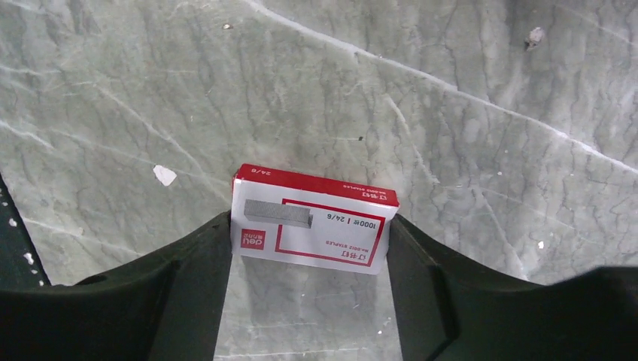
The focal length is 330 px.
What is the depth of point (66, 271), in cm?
16.6
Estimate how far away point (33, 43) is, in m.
0.122
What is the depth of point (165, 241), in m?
0.159
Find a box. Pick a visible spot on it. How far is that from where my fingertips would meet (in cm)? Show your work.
Where the fingertips would meet: pixel (312, 220), depth ~ 14.9 cm
Box: pixel (311, 221), depth ~ 13.4 cm
Forward = object depth - fingertip depth = 13.4 - 14.9 = -1.5 cm
Right of the fingertips ~ 0.0 cm
Down from the fingertips ~ -0.1 cm
Total distance = sqrt(forward**2 + right**2 + down**2) = sqrt((-1.5)**2 + 0.0**2 + (-0.1)**2) = 1.5 cm
